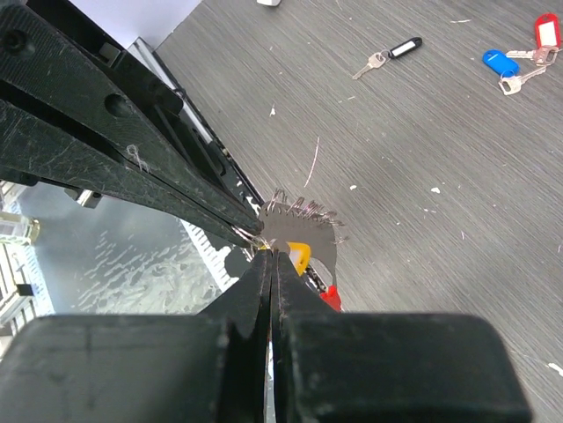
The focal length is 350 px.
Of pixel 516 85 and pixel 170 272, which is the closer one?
pixel 516 85

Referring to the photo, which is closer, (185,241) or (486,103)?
(486,103)

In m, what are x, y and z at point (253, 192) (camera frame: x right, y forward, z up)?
(-0.037, 0.551, 0.036)

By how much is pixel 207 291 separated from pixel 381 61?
17.17 inches

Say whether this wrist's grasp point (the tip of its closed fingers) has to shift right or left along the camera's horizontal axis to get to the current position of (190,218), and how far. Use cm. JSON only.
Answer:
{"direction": "left", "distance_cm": 3.6}

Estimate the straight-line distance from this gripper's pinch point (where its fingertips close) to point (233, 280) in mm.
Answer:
394

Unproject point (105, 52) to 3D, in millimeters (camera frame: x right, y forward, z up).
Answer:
(-77, 153, 73)

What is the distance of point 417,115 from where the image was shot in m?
0.47

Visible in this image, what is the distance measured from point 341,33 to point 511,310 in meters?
0.45

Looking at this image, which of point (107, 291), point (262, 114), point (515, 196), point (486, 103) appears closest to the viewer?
point (515, 196)

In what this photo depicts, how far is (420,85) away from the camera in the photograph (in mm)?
475

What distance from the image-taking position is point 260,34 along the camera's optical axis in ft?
1.99

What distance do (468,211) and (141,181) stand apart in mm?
404

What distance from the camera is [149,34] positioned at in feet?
2.45

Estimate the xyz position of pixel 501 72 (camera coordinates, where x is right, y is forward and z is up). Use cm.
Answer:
(28.4, 43.1, 18.0)

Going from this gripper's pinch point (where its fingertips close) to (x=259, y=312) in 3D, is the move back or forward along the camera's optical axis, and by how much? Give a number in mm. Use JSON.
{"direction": "back", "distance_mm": 69}

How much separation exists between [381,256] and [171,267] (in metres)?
0.34

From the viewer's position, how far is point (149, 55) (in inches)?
28.12

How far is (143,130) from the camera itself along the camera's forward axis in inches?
5.20

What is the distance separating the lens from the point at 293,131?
0.54 m

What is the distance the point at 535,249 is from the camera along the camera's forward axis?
0.39 metres

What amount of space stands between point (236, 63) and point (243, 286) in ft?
1.96

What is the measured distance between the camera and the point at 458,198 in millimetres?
427

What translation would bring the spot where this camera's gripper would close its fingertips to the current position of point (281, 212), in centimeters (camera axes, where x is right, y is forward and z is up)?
(0.5, 3.1, 1.9)

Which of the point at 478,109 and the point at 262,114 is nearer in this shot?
the point at 478,109

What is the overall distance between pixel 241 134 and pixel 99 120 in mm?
469

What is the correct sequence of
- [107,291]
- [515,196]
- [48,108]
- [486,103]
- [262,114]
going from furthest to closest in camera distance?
[107,291]
[262,114]
[486,103]
[515,196]
[48,108]
